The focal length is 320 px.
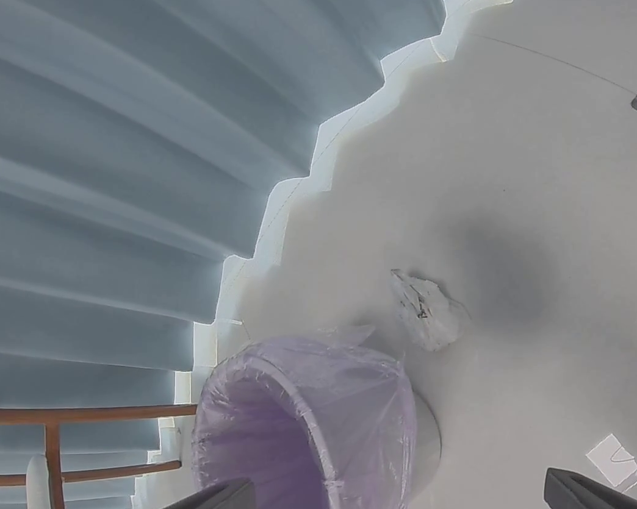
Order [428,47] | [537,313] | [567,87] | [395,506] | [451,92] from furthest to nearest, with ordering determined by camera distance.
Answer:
[428,47] → [451,92] → [567,87] → [537,313] → [395,506]

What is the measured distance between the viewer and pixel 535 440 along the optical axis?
0.26 metres

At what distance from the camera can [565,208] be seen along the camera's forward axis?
12.91 inches

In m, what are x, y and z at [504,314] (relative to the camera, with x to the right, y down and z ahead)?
(0.231, 0.069, 0.343)

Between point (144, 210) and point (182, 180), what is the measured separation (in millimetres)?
100

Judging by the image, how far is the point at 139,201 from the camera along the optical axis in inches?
22.18

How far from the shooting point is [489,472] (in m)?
0.28

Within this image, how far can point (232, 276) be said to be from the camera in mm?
830

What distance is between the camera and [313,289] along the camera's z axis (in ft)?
2.00

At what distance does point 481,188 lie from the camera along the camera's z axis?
0.43 m

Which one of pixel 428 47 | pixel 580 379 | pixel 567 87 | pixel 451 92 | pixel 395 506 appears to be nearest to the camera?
pixel 395 506

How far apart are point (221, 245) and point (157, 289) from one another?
178 mm

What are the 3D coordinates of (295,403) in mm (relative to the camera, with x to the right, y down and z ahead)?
(-22, 112, 227)

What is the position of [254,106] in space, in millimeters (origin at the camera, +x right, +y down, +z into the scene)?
(-126, -274, 591)

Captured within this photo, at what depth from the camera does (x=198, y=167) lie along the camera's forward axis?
25.74 inches

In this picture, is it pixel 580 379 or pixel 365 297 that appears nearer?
pixel 580 379

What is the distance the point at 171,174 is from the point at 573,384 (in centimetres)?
73.4

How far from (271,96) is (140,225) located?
1.183 ft

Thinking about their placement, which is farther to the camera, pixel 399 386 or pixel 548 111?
pixel 548 111

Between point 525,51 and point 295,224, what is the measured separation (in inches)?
22.25

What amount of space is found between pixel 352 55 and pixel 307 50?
8.2 cm

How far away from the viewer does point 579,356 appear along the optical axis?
0.854ft

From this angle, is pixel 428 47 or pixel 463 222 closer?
pixel 463 222
